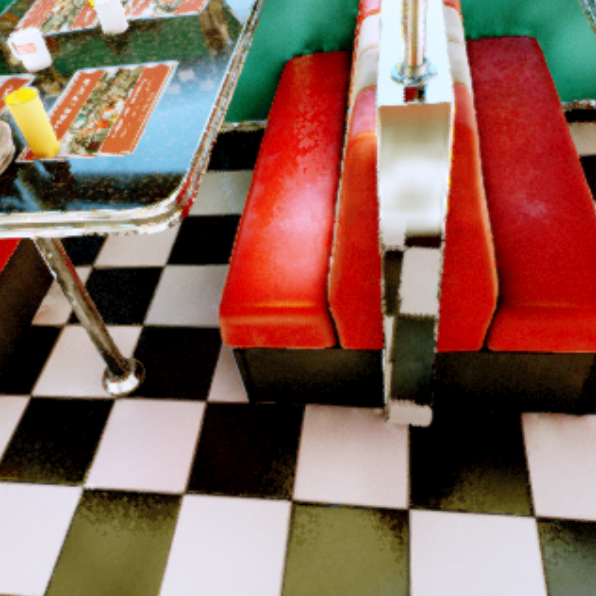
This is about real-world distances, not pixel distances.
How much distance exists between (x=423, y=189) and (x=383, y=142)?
0.14 m

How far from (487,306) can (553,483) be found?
0.58m

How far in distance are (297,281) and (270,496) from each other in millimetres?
641

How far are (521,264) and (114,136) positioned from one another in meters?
1.13

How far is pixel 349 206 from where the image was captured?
4.43 feet

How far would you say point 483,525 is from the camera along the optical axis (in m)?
1.65

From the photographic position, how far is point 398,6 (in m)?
1.40

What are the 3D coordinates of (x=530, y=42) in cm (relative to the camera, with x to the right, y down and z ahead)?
(95, -104, 252)

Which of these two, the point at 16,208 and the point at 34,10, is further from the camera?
the point at 34,10

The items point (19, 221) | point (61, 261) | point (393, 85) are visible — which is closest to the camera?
point (393, 85)

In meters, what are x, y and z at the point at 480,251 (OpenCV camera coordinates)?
(0.42, -0.11, 1.41)

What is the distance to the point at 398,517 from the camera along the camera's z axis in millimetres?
1691

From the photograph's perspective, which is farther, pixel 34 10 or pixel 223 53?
pixel 34 10

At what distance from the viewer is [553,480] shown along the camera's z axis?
67.6 inches

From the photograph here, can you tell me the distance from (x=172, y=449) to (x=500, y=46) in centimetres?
204

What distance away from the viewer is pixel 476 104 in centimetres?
225

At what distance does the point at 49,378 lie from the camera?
7.19 feet

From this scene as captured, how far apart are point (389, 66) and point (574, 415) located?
1.22 metres

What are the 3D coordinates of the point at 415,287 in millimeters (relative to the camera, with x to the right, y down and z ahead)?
(277, -24, 1443)

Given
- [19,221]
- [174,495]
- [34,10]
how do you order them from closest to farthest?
[19,221], [174,495], [34,10]

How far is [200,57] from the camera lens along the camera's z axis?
69.8 inches

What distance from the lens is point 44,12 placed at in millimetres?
2215

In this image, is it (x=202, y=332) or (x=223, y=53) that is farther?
(x=202, y=332)
